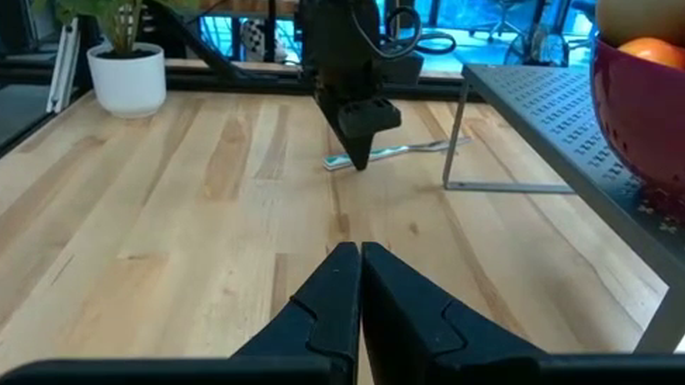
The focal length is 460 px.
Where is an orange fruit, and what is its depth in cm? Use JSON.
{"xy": [651, 49], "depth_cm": 19.0}
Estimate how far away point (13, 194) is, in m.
0.45
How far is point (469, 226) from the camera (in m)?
0.44
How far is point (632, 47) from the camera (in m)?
0.19
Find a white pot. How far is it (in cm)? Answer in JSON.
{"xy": [128, 79], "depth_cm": 58.9}
